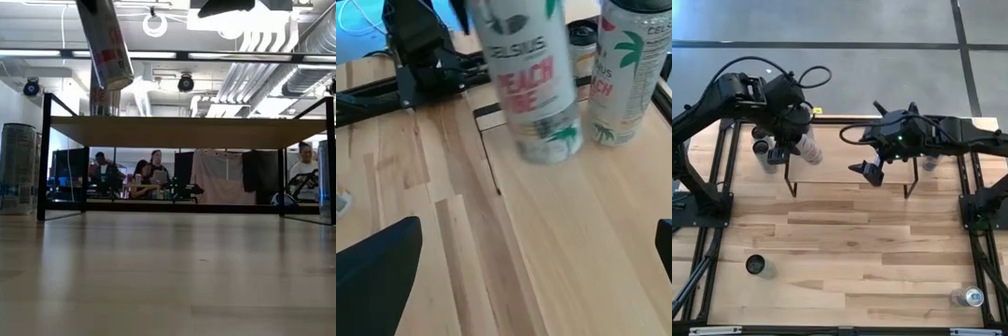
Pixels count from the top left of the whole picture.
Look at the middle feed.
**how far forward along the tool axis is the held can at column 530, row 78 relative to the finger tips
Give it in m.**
0.114 metres.

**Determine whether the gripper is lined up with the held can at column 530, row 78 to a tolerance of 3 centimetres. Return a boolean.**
False

